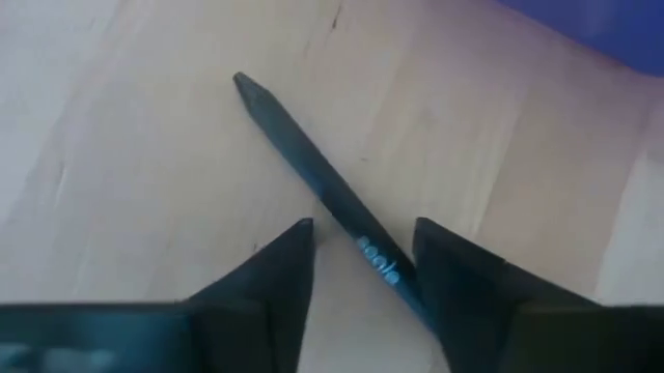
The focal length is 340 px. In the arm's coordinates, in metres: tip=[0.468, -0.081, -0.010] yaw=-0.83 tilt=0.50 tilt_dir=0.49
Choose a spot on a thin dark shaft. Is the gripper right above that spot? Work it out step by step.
Thin dark shaft: at (381, 252)
Spot straight below the gripper: (363, 243)
Gap right in the image: about 0.001 m
Gap up in the image: about -0.001 m
Image right, in the arm's axes = (cos(yaw), sin(yaw)) = (cos(-0.83), sin(-0.83)) = (0.675, -0.738)
Image up, in the arm's axes = (-sin(yaw), cos(yaw)) = (0.738, 0.675)
Move = gap right * image right + gap up * image up = 0.001 * (0.675, -0.738) + (-0.001) * (0.738, 0.675) = (0.000, -0.001) m
Target = tip + move = (0.468, -0.081) + (0.000, -0.001) = (0.468, -0.082) m
Length of the move = sqrt(0.000^2 + (-0.001)^2) = 0.001 m
Lined up (within 0.02 m)? 0.001 < 0.02, so yes
